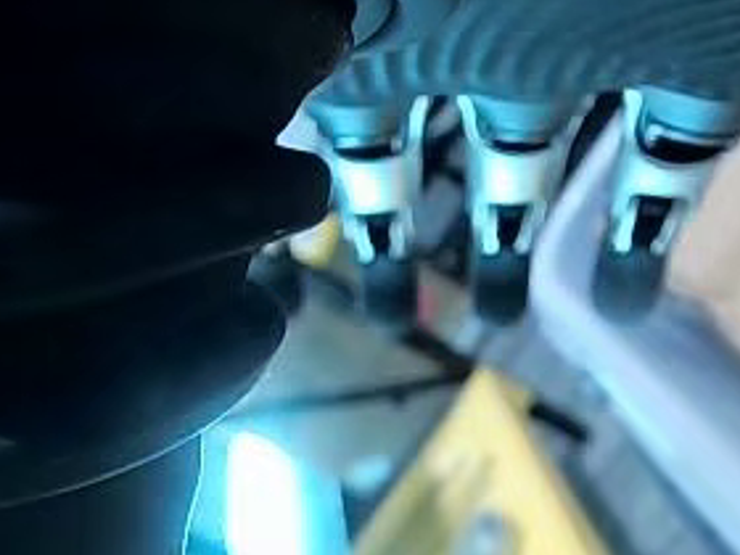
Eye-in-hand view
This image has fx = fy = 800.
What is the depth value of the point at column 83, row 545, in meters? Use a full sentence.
Seen from the camera, the point at column 83, row 545 lies at a depth of 0.064 m.
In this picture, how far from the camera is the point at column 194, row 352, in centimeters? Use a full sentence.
In camera coordinates, the point at column 194, row 352 has a depth of 6.4 cm.
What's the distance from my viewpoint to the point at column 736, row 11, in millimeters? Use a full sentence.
The depth of the point at column 736, row 11 is 85 mm.
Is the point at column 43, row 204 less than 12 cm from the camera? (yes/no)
Yes.
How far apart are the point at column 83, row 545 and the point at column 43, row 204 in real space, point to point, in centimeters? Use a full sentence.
The point at column 43, row 204 lies at a distance from the point at column 83, row 545 of about 3.0 cm.
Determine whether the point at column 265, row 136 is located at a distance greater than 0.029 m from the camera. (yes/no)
Yes.
